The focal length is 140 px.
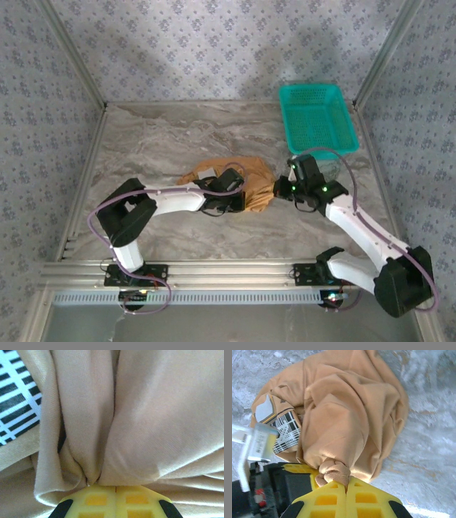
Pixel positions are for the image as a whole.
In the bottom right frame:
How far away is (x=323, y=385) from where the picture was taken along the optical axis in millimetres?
195

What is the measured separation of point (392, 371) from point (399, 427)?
8.2 centimetres

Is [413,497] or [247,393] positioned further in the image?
[247,393]

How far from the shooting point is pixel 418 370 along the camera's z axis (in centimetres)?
18.1

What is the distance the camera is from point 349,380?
182mm

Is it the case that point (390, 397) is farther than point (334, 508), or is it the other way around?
point (390, 397)

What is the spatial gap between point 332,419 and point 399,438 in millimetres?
99

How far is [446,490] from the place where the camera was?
0.539 ft

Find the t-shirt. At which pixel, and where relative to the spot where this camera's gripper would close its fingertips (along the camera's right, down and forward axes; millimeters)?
(347,409), offset (2, -63, 58)

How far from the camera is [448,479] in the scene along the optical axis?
16.4 centimetres

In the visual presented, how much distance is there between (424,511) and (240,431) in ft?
0.811

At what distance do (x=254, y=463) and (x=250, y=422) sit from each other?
9.07 inches

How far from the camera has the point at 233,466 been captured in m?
0.423

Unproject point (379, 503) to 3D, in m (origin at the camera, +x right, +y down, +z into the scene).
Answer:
(0.016, 0.031, 0.061)

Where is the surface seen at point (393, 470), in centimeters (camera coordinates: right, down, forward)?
(7.0, 5.2, 19.5)

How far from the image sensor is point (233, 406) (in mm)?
432

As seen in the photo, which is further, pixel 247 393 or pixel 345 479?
pixel 247 393

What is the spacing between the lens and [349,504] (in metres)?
0.061
